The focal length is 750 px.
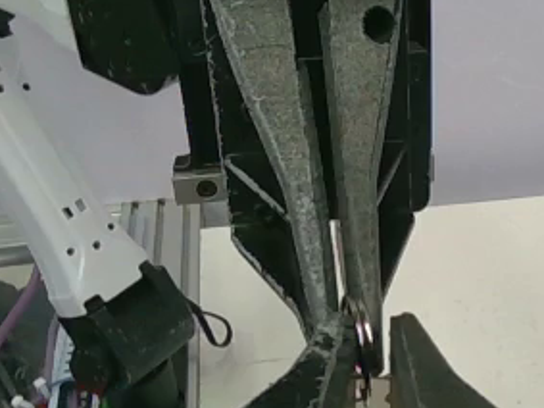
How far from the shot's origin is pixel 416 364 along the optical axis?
0.359 feet

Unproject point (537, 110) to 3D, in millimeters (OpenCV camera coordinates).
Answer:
(313, -111, 856)

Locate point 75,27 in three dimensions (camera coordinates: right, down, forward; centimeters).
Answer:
(-8.6, -7.8, 35.3)

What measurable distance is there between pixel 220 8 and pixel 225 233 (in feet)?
2.18

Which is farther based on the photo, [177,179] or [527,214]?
[527,214]

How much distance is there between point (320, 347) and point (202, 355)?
0.59 metres

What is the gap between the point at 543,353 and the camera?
656 millimetres

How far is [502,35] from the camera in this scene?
80.0cm

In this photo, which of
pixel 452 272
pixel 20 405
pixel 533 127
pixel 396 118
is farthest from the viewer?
pixel 533 127

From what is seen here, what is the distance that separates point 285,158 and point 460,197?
2.590 feet

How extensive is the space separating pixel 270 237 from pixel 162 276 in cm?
37.7

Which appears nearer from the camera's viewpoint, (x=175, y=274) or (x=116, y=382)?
(x=116, y=382)

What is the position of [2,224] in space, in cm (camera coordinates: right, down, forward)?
(-29.6, 2.4, 88.2)

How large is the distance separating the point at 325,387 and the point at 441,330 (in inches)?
24.23

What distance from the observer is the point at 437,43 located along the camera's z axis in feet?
2.63

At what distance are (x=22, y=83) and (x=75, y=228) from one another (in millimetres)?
101

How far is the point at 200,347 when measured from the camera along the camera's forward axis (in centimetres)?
70.1

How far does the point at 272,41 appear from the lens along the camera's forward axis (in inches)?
7.00

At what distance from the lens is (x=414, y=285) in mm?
745

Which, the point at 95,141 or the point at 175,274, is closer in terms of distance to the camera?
the point at 175,274

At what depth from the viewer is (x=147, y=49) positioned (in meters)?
0.32

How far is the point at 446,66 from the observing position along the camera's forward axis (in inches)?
32.26

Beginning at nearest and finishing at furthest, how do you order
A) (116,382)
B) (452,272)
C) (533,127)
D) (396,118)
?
1. (396,118)
2. (116,382)
3. (452,272)
4. (533,127)
